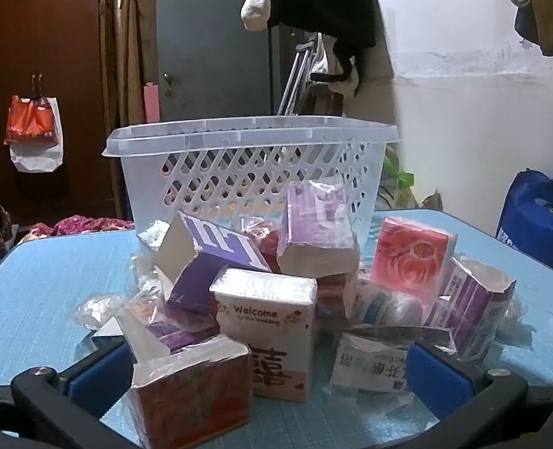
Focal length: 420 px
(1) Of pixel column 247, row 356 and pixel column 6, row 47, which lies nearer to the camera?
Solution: pixel column 247, row 356
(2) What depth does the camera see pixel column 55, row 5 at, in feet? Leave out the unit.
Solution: 6.6
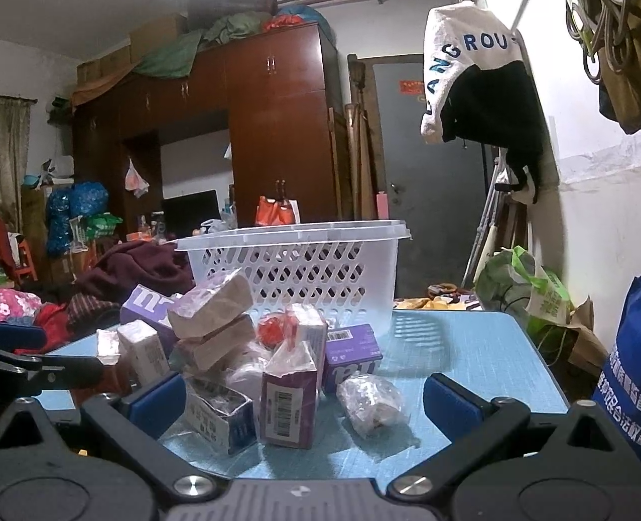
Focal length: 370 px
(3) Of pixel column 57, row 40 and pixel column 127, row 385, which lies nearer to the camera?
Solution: pixel column 127, row 385
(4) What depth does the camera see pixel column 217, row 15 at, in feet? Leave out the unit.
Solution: 8.8
